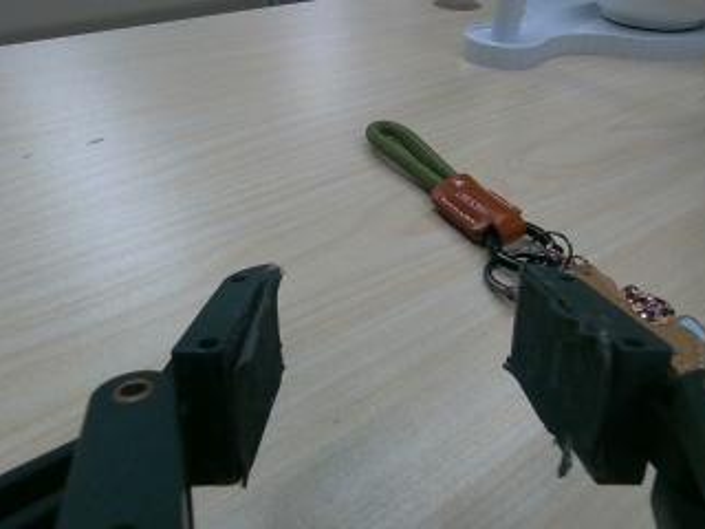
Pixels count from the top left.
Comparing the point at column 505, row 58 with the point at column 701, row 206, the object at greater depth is the point at column 505, row 58.
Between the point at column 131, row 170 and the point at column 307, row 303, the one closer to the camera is the point at column 307, row 303.
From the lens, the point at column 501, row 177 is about 9.1 inches away.
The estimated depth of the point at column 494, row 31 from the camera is 13.7 inches.
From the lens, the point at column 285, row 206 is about 8.3 inches away.
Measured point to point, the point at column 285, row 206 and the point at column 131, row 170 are 3.2 inches apart.
